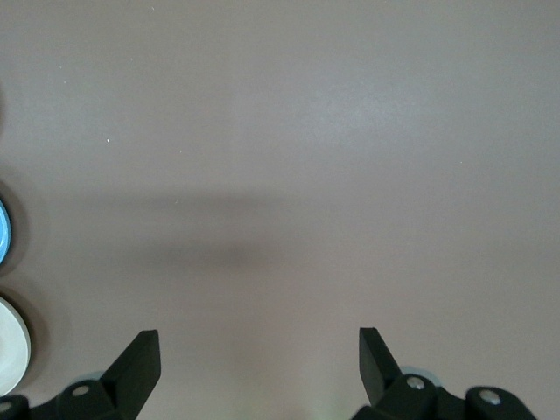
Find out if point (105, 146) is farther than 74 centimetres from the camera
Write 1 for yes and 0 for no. 0
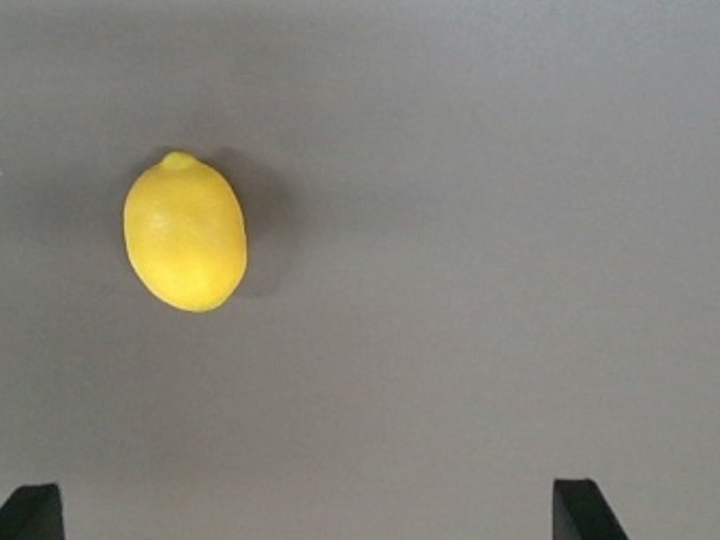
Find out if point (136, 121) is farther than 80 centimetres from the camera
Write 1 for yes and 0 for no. 0
